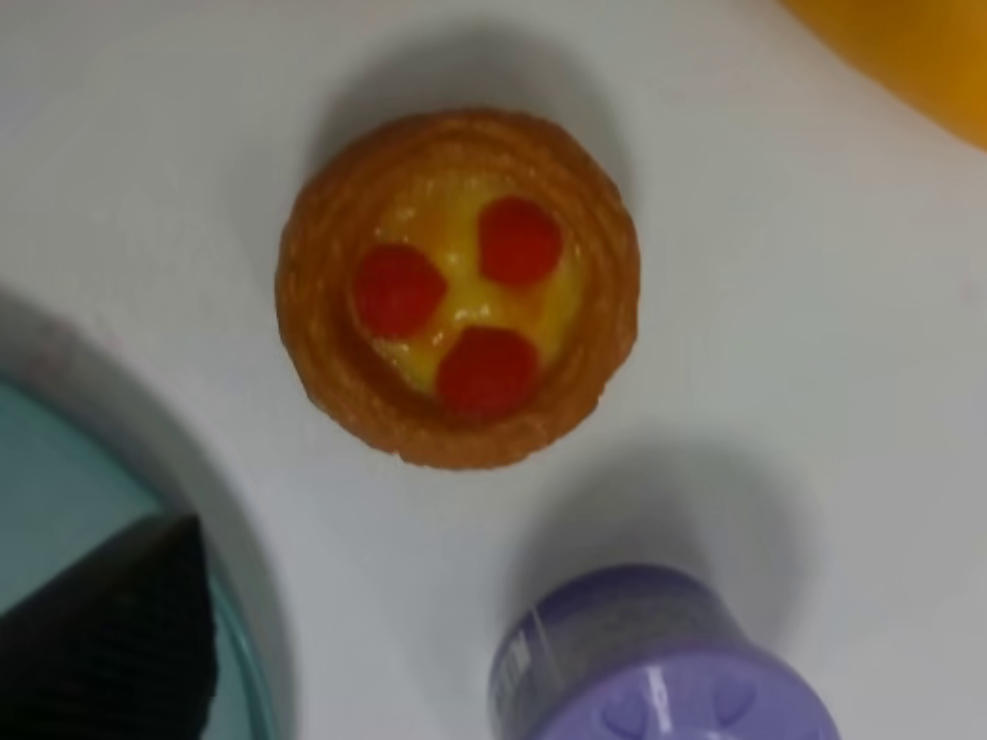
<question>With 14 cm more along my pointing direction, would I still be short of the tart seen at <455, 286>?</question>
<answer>No.</answer>
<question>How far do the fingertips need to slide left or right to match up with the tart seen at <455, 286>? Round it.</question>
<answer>3 cm to the left.</answer>
